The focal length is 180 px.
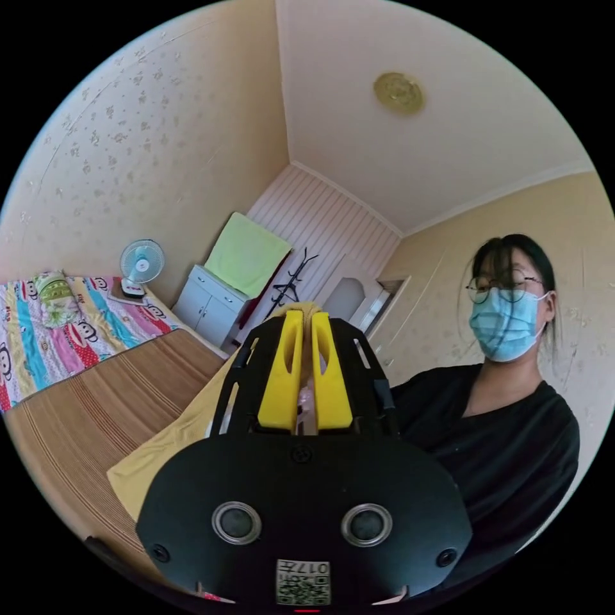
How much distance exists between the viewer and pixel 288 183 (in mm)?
2555

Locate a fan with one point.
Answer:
(141, 262)

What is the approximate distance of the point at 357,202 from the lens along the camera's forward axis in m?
2.648

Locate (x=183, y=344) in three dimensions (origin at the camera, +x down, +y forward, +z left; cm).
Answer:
(22.5, 113.6, 93.7)

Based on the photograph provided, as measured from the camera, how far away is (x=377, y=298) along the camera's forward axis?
2.806 meters

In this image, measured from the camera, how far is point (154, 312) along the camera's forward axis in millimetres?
1176

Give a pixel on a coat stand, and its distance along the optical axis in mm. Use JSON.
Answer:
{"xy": [291, 284], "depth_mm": 2659}

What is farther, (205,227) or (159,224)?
(205,227)

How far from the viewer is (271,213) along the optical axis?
2588 millimetres

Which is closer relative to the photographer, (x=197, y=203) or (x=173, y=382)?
(x=173, y=382)

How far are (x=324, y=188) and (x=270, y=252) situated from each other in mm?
1501

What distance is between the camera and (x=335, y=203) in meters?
2.638

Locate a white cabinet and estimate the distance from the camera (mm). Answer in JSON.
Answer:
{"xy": [205, 311], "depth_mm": 2249}

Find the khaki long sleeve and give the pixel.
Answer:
[166,442]

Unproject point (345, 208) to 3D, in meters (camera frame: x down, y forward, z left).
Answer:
(-1.749, 2.657, -0.587)

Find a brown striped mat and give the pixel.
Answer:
(83, 410)

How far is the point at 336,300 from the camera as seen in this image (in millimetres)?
2767

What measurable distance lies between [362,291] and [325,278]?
0.630 m

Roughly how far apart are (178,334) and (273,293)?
1.615m

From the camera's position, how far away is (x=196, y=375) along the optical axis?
0.996 metres

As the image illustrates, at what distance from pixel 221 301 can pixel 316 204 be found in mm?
2100

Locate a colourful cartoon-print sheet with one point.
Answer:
(42,329)

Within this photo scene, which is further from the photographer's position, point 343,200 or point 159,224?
point 343,200
